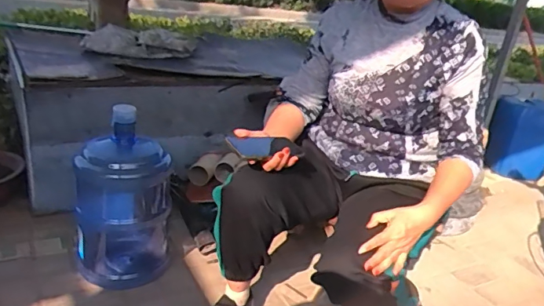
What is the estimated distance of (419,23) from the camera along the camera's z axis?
0.999 meters

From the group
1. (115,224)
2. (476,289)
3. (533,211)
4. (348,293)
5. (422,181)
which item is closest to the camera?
(348,293)

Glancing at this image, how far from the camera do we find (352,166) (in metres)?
1.058

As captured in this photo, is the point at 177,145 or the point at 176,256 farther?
the point at 177,145

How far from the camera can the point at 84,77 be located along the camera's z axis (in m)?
1.488

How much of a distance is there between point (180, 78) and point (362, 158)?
844 millimetres

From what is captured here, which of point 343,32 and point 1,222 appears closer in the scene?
point 343,32

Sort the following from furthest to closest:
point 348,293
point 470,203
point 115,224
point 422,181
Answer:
1. point 470,203
2. point 115,224
3. point 422,181
4. point 348,293

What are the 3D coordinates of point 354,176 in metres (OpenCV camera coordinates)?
(0.187, 0.052, 1.044)

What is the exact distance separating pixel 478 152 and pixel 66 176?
4.127ft

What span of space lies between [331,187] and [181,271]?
567mm

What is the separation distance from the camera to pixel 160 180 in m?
1.181

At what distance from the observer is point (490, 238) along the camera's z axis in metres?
1.740

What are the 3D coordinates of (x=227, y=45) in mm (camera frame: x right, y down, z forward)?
(-220, -530, 2283)

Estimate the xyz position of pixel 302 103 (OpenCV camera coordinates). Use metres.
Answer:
(0.076, -0.123, 1.141)

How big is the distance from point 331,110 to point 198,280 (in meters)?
0.641

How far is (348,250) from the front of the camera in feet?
2.752

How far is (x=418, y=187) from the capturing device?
1040 millimetres

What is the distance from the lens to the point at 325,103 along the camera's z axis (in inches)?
44.87

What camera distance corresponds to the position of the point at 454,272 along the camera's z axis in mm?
1499

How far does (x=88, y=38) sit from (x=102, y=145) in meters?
0.929

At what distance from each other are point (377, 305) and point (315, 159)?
380mm

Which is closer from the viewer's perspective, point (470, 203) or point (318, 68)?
point (318, 68)
